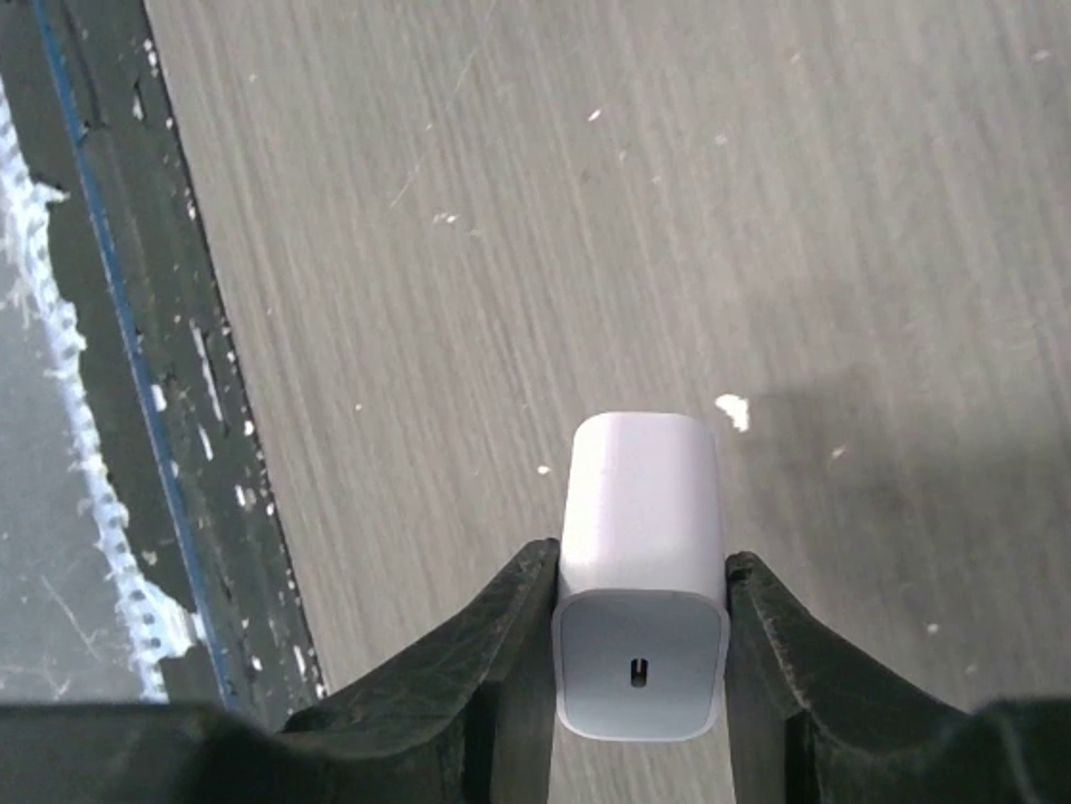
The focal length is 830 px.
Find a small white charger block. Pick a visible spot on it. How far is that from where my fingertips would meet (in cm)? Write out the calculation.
Where the fingertips would meet: pixel (642, 570), depth: about 14.9 cm
Small white charger block: pixel (637, 626), depth: about 13.1 cm
Forward = object depth - fingertip depth = 13.1 - 14.9 = -1.8 cm
Right of the fingertips: about 0.0 cm
Down from the fingertips: about 0.7 cm
Distance = sqrt(forward^2 + right^2 + down^2) = sqrt((-1.8)^2 + 0.0^2 + 0.7^2) = 1.9 cm
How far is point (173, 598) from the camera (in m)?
0.344
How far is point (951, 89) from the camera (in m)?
0.165
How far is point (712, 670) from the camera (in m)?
0.136
